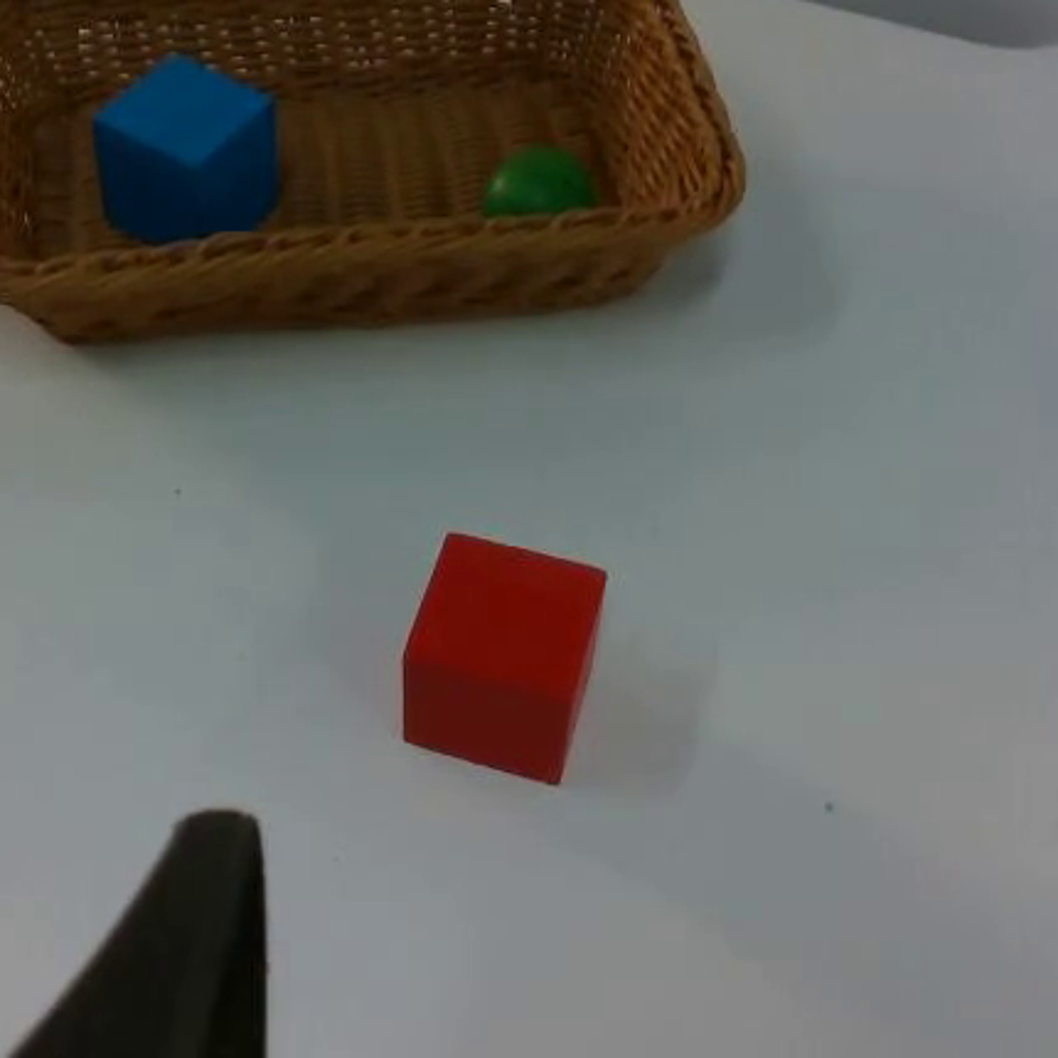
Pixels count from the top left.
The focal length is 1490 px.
the blue cube located at x=185, y=141 compared to the red cube located at x=503, y=640, nearer ... red cube
the red cube located at x=503, y=640 - width (cm) ... 5
sensor-to-basket located at x=414, y=62 distance (cm) ... 65
